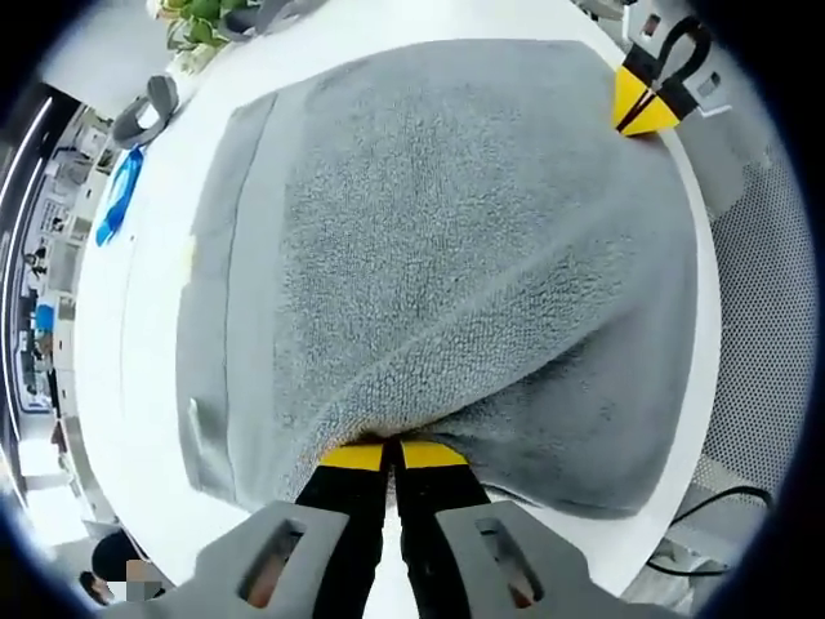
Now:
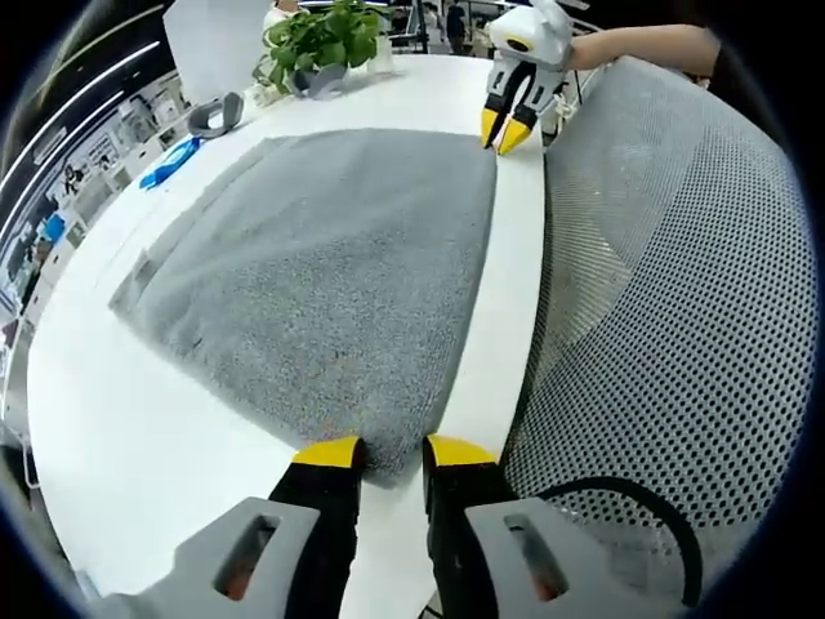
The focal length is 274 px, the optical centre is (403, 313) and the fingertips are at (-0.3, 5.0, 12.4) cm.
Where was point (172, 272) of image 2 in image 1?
[245, 404]
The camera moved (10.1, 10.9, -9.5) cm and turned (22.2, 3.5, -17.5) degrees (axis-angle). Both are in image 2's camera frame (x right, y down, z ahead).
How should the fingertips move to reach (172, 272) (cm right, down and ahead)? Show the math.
Match in image 1: (245, 404)
Lens distortion: too large to triangulate
Estimated depth ~ 20.0 cm
Right of the camera ~ -23.4 cm
Down from the camera ~ -4.2 cm
From the fingertips = (right, down, depth) - fingertips = (-23.4, -4.2, 20.0) - (-0.3, 5.0, 12.4) = (-23.1, -9.2, 7.6) cm
Between the fingers? no
